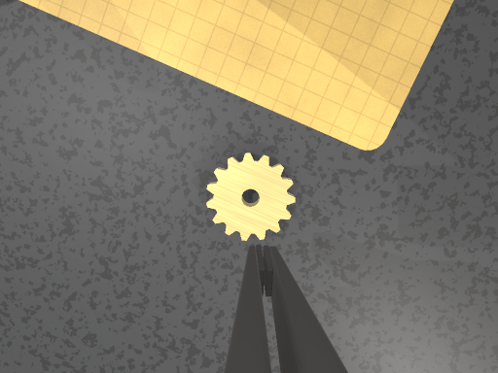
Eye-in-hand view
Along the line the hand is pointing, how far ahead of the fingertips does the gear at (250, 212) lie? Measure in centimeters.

5.7 cm

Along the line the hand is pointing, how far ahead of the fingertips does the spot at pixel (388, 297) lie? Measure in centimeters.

5.5 cm

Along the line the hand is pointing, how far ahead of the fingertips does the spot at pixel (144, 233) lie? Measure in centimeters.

6.9 cm

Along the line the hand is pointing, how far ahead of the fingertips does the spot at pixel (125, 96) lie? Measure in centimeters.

8.3 cm

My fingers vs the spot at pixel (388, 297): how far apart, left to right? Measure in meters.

right 0.092 m

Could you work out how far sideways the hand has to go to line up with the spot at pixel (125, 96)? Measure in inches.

left 3.3 in

